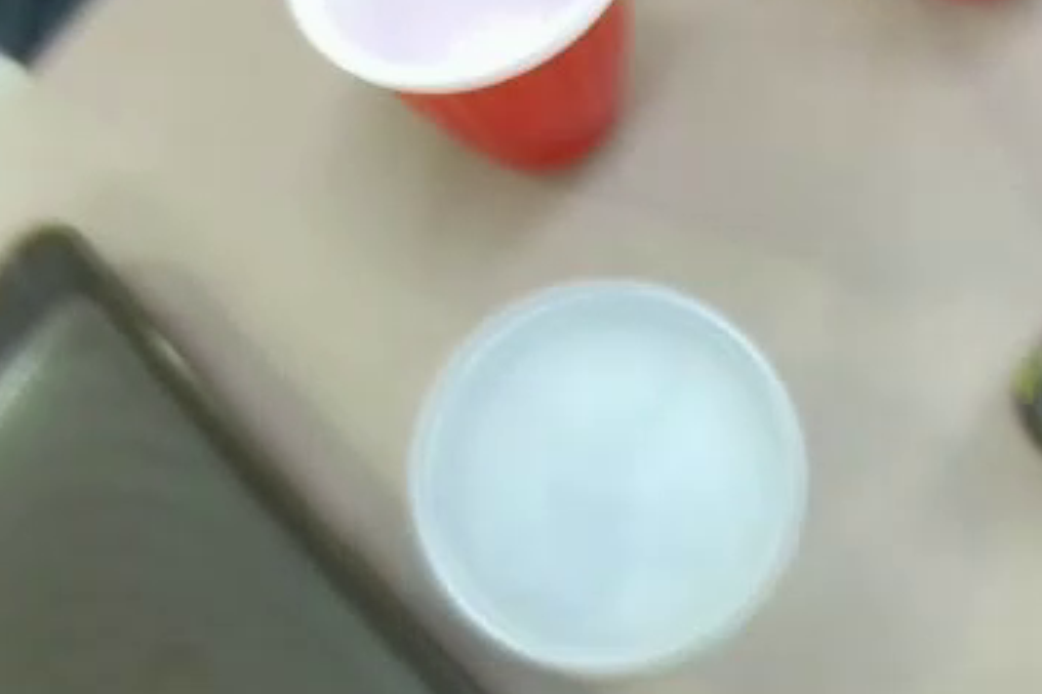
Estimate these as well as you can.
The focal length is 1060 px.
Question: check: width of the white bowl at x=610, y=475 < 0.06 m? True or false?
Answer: False.

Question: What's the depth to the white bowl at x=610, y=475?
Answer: Roughly 34.7 cm.

